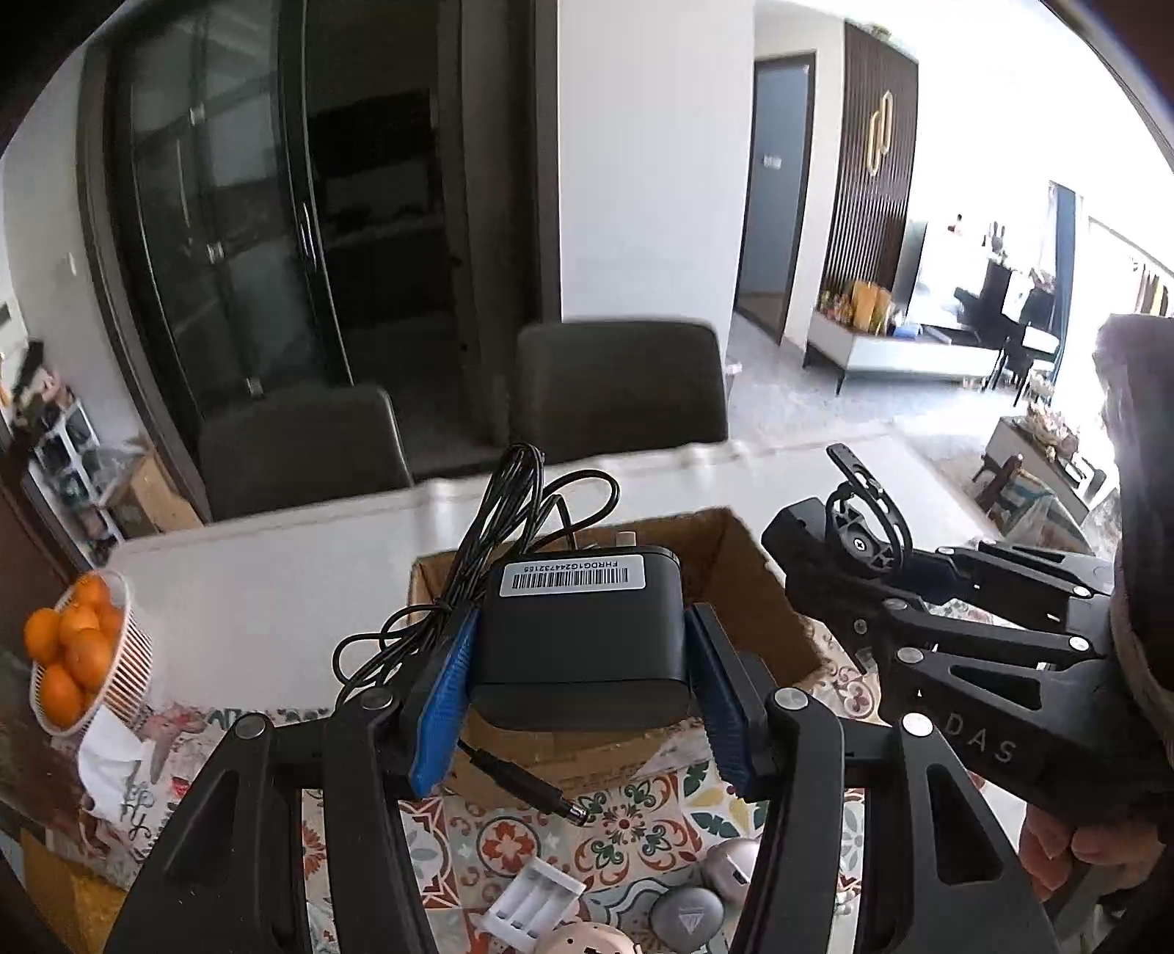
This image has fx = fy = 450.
farther item, the open cardboard box vs the black power adapter - The open cardboard box
the black power adapter aperture needed - 1.9 inches
spatial distance the open cardboard box at (x=742, y=579) to the black power adapter at (x=579, y=630) - 10.0 inches
